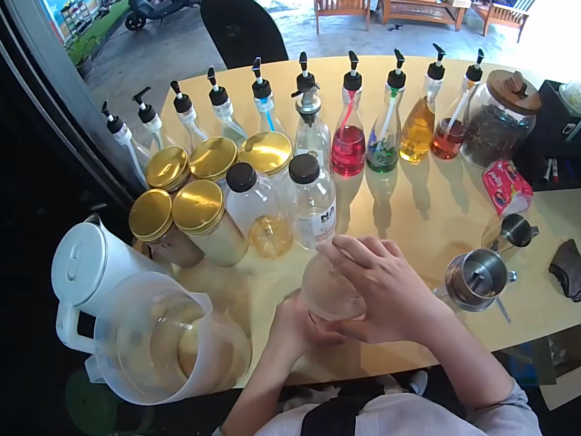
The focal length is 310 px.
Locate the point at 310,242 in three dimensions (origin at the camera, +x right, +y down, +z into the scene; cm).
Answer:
(3.3, 4.0, 51.9)

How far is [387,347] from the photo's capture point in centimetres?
48.8

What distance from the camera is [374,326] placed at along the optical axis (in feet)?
0.992

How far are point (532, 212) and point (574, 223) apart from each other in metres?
0.138

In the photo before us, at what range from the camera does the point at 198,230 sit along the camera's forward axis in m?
0.470

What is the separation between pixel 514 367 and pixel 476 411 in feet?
3.931

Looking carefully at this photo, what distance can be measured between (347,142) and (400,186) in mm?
154

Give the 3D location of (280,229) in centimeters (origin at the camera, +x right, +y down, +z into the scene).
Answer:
(-1.9, 2.2, 60.9)

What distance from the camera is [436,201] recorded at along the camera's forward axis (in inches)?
23.94

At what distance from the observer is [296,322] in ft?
1.474

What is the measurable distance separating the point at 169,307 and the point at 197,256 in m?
0.166

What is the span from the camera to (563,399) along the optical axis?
0.819 metres

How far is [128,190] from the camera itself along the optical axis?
0.632m

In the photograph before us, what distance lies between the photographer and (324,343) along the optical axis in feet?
1.471

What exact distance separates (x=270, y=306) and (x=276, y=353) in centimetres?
12.6

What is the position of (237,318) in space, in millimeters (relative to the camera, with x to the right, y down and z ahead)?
(-102, 182, 555)

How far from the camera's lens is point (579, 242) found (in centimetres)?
49.4

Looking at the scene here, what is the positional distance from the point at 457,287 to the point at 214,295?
42.3 cm
